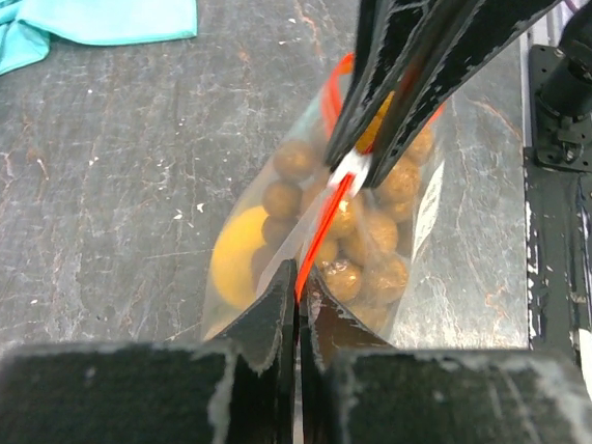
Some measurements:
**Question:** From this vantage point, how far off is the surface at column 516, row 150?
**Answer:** 47.6 cm

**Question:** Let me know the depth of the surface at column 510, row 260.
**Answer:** 41.7 cm

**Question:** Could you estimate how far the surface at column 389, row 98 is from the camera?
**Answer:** 11.1 cm

